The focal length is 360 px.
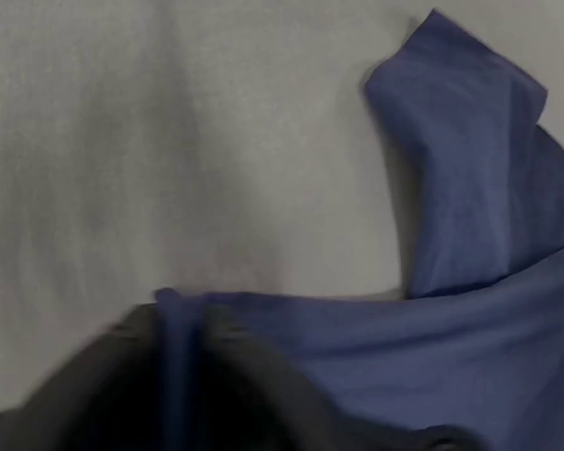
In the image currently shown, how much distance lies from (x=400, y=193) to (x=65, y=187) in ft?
0.437

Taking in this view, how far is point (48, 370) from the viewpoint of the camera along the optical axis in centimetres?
9.7

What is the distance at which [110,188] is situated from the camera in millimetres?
116

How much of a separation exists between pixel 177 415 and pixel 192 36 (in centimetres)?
14.7

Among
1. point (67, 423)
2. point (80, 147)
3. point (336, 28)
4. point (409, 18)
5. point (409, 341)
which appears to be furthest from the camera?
point (409, 18)

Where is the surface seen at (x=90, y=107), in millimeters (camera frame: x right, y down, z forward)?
(-73, -44, 119)

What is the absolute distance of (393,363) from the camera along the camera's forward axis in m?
0.134

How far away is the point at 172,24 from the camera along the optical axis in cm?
13.9

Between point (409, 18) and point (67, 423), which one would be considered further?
point (409, 18)

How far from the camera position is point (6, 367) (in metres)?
0.092

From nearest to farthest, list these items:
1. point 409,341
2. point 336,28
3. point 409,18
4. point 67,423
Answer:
point 67,423 → point 409,341 → point 336,28 → point 409,18

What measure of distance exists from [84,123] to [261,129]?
0.230 feet

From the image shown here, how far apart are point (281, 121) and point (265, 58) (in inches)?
1.30

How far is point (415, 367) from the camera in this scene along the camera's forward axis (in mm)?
136

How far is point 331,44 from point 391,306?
122 millimetres

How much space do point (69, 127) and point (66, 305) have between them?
0.067m

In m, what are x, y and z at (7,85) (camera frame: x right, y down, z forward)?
(-0.111, -0.055, 0.109)

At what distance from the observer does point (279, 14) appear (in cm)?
15.9

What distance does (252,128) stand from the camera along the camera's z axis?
138mm

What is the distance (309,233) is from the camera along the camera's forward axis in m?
0.136

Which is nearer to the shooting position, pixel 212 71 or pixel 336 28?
pixel 212 71

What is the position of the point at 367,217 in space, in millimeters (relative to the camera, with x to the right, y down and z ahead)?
(34, -2, 145)

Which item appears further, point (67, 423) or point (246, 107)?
point (246, 107)
